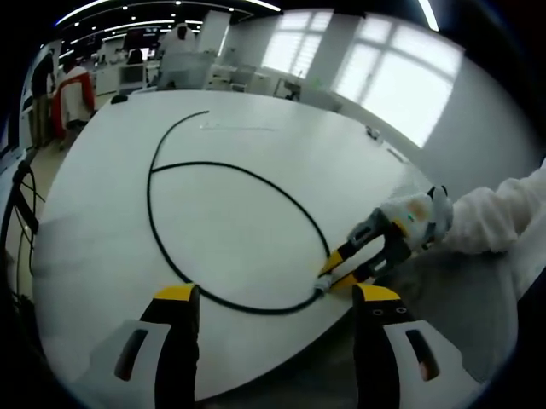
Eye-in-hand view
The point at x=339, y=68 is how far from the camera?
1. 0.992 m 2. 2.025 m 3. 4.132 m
2
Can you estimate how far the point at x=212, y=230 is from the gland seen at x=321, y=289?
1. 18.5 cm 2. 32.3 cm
1
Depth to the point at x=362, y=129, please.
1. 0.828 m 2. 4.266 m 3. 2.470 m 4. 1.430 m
4
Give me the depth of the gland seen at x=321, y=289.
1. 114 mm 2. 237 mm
2
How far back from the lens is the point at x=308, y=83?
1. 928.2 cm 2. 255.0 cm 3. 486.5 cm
2
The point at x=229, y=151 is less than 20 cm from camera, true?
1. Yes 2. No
2
